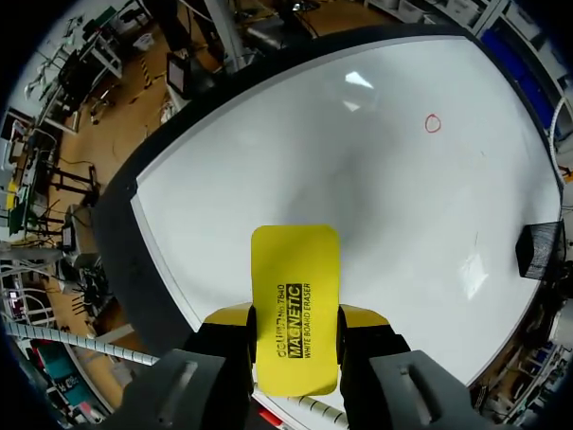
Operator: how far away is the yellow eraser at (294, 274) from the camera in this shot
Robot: Roughly 9.4 centimeters from the viewpoint.
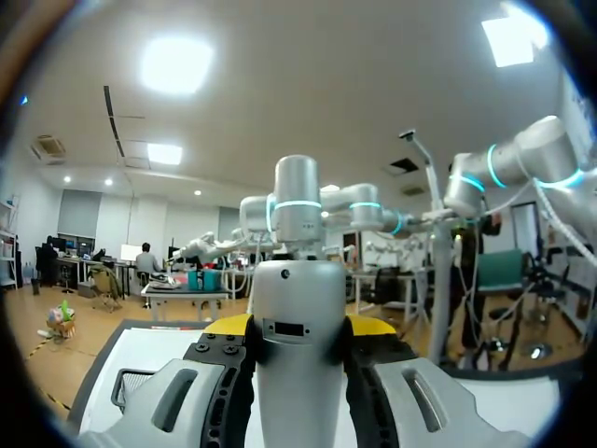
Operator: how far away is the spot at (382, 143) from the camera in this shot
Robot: Roughly 248.6 centimeters from the viewpoint.
